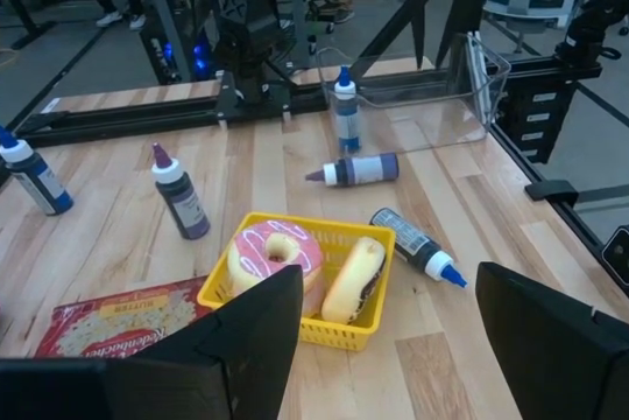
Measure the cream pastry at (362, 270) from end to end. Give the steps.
True span: about 7.4 cm
Edge pixels: (333, 321), (378, 242)
Span in the image = sqrt((378 - 333)^2 + (321 - 242)^2) = 91 px
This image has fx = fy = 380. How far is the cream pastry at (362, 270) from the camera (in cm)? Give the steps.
Distance = focal length * true span / span in the image = 380 * 7.4 / 91 = 30.9 cm
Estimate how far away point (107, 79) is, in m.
2.951
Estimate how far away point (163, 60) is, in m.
2.311
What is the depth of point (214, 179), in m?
0.533
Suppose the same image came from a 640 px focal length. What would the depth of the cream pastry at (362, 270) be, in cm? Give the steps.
Distance = focal length * true span / span in the image = 640 * 7.4 / 91 = 52.0 cm
